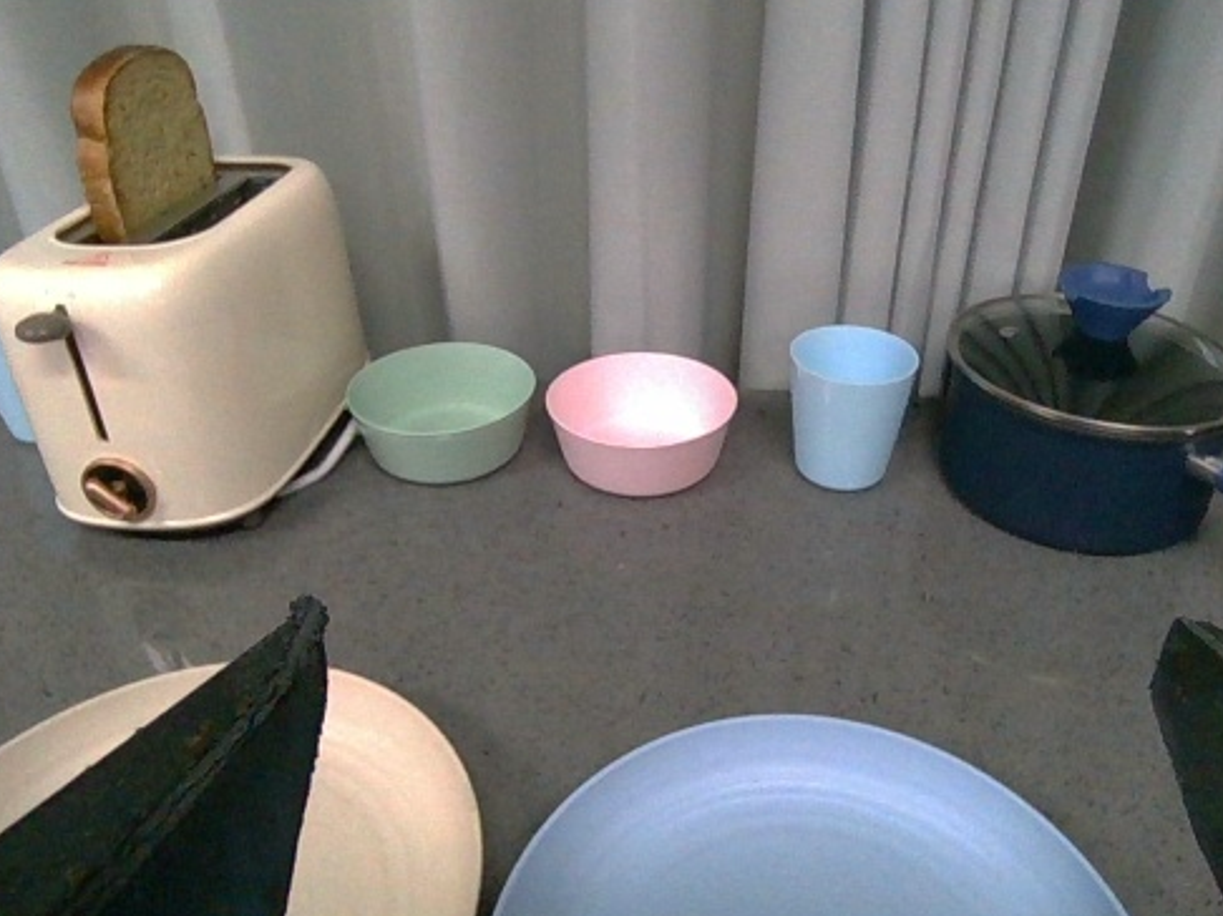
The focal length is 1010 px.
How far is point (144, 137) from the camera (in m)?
0.570
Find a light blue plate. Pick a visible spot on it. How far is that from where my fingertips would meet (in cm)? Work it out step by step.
Where the fingertips would meet: pixel (728, 647), depth: about 10.0 cm
Light blue plate: pixel (814, 876), depth: about 38.4 cm
Forward = object depth - fingertip depth = 38.4 - 10.0 = 28.4 cm
Right of the fingertips: about 5.5 cm
Down from the fingertips: about 15.2 cm
Total distance = sqrt(forward^2 + right^2 + down^2) = sqrt(28.4^2 + 5.5^2 + 15.2^2) = 32.7 cm
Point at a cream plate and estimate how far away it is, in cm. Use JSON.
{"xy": [386, 816], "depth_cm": 39.6}
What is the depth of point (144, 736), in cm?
7.8
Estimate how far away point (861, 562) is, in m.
0.561
